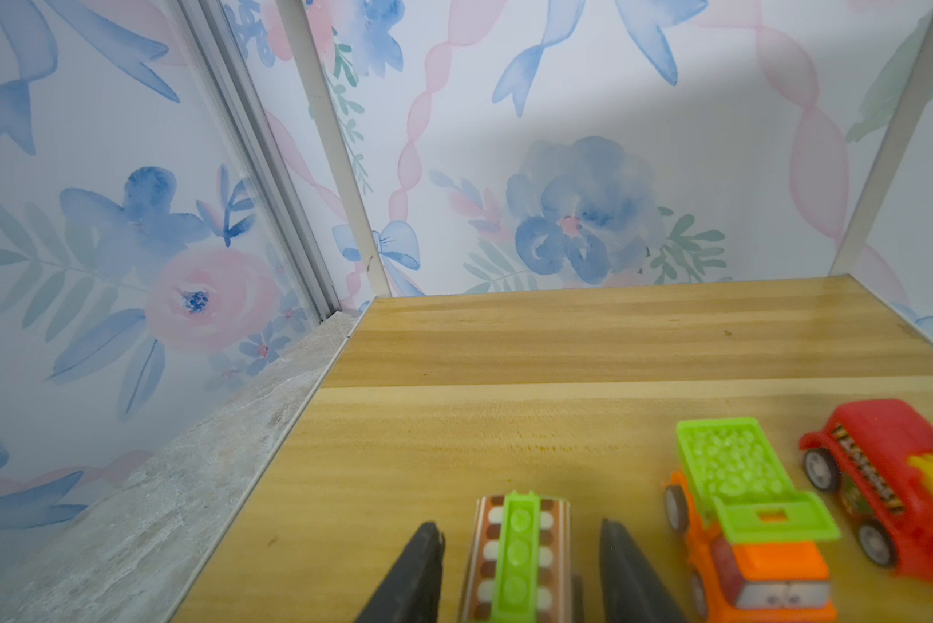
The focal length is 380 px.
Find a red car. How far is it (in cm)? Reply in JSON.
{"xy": [856, 455], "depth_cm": 11.5}
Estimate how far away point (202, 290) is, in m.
0.460
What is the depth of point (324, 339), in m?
0.514
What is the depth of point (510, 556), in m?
0.090
